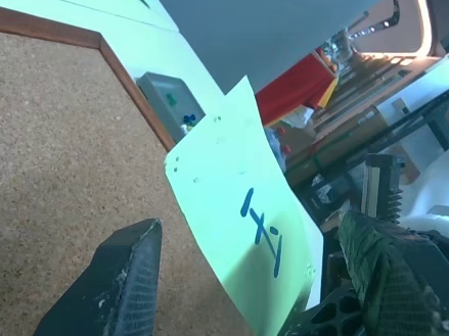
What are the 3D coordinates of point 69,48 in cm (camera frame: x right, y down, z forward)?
(-10.7, -8.2, 27.9)

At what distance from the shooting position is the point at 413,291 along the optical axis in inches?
2.63

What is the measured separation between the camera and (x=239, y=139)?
5.11 inches

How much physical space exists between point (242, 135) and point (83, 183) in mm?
112

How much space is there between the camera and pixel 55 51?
0.856 feet

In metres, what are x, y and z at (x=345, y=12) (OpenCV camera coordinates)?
(0.279, -0.359, 0.955)

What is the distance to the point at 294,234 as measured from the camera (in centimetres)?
14.5

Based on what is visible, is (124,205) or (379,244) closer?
(379,244)

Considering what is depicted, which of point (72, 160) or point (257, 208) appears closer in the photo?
point (257, 208)

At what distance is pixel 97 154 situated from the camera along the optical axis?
235 mm

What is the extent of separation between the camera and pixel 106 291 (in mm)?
66

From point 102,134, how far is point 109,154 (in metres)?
0.015

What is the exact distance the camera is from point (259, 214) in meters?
0.129

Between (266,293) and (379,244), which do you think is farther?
(266,293)

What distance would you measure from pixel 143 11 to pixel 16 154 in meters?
0.391

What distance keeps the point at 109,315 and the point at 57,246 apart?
121 millimetres

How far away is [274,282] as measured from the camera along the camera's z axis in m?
0.114

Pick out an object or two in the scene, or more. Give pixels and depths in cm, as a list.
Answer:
- note [247, 214]: 12.3 cm
